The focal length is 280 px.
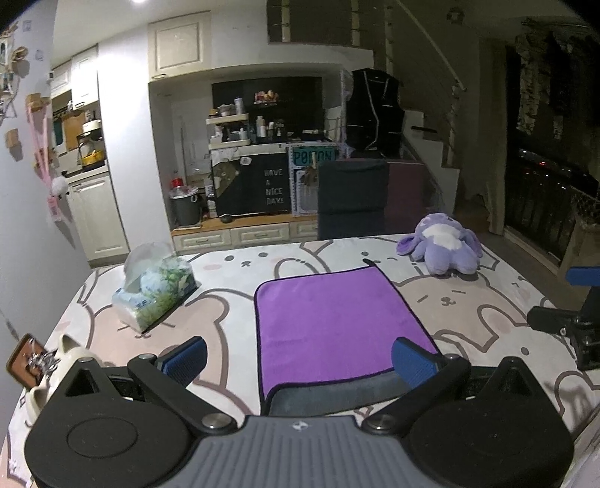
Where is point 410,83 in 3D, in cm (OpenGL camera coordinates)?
(91.3, 157.0, -178.5)

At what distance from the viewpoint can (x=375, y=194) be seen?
4.531 feet

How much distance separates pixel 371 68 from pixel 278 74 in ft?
2.673

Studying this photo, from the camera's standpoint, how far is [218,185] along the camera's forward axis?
213.1 centimetres

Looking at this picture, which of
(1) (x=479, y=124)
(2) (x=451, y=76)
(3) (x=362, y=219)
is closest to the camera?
(3) (x=362, y=219)

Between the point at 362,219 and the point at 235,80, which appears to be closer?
the point at 362,219

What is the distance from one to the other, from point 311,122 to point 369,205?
1.339m

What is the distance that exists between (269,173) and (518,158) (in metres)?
2.617

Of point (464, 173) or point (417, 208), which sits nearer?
point (417, 208)

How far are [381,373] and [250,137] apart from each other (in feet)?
6.906

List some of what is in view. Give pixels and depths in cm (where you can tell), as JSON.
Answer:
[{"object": "dark chair", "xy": [353, 203], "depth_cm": 137.9}, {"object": "white cat-shaped jar", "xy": [56, 360]}, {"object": "tissue pack", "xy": [154, 293], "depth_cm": 48.8}, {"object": "purple plush toy", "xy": [443, 248], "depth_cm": 60.6}, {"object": "bunny-print tablecloth", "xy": [488, 312], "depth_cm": 49.8}, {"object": "purple towel", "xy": [338, 319], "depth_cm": 50.4}]

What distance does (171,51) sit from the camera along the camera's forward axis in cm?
136.6

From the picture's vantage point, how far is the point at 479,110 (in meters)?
2.211

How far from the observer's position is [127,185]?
6.142 feet

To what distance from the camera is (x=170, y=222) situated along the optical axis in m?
2.159

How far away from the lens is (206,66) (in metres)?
1.496

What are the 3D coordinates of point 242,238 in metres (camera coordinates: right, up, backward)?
(-0.477, 0.302, -2.293)

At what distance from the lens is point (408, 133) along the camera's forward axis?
6.497 ft
